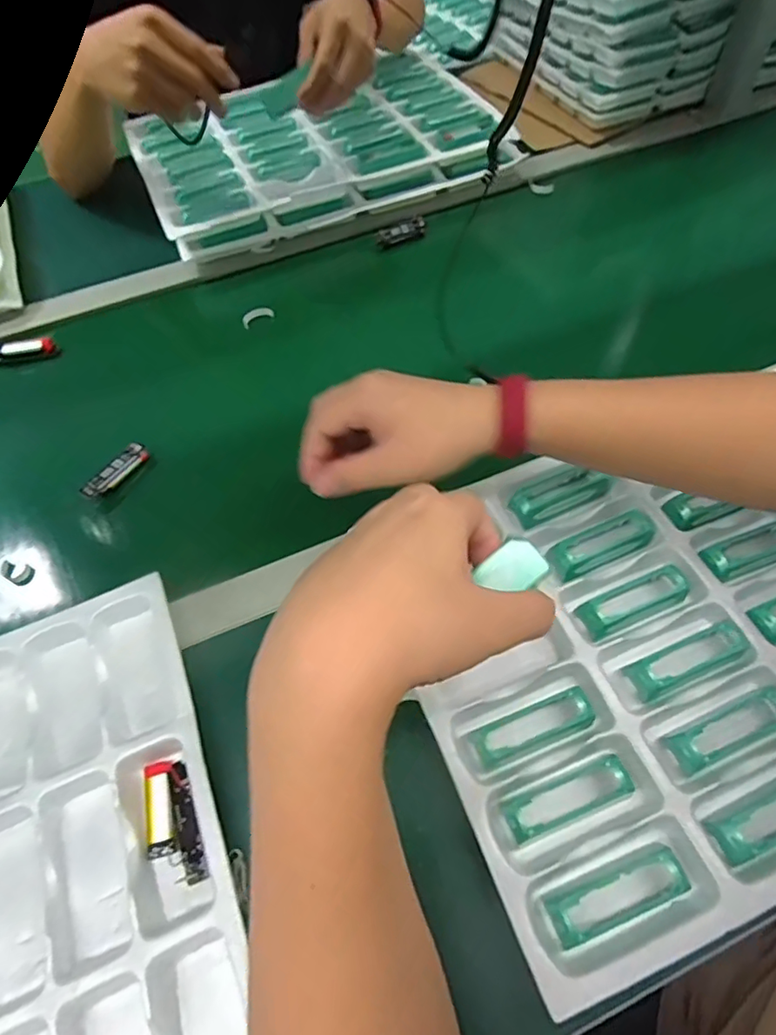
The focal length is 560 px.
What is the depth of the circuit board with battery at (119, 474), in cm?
50.0
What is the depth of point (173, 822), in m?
0.340
